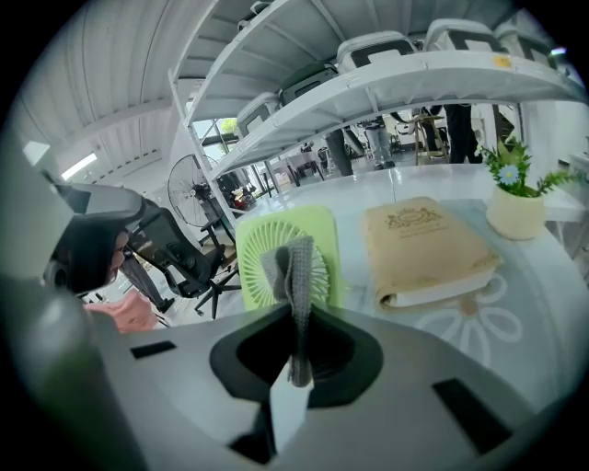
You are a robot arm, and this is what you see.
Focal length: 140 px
Which of point (294, 287) and the green fan at (250, 262) is the camera farther from? The green fan at (250, 262).
Judging from the image, how far is the green fan at (250, 262) from the tan book at (428, 249)? Around 221 millimetres.
distance from point (370, 229) to point (269, 230)? About 177 millimetres.
The tan book at (428, 249) is how far from the camera? Its depth is about 136 millimetres.
Distance of point (370, 229) from the lens? It's about 227 millimetres away.
For this image, determine the depth of point (410, 207). Close to 224 millimetres.
